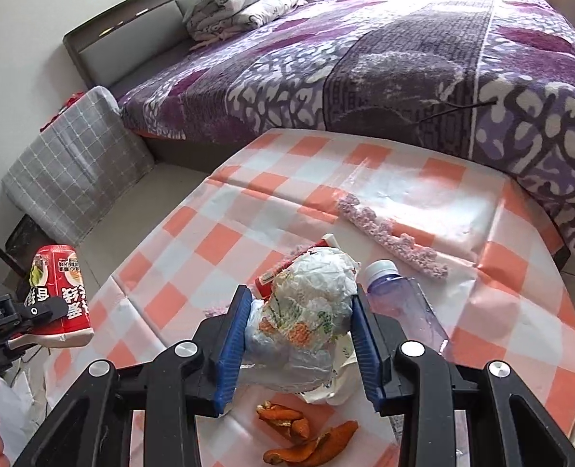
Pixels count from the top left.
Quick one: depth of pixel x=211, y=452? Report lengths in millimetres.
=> 227 millimetres
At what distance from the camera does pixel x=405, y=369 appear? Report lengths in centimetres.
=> 6.9 centimetres
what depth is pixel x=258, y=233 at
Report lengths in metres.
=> 0.398 metres
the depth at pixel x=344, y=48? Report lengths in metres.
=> 0.518 metres
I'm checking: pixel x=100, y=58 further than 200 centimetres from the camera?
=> no
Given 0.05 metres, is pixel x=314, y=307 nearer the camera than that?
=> no
